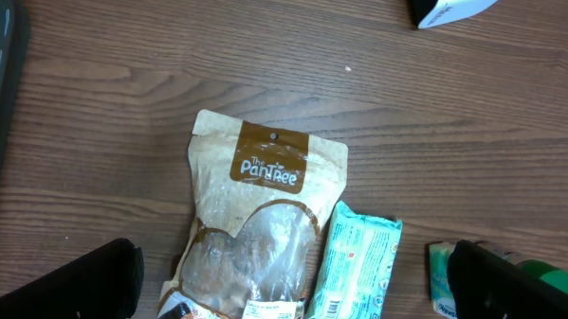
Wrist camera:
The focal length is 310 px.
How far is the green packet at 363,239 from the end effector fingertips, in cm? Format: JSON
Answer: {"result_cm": 23.0}
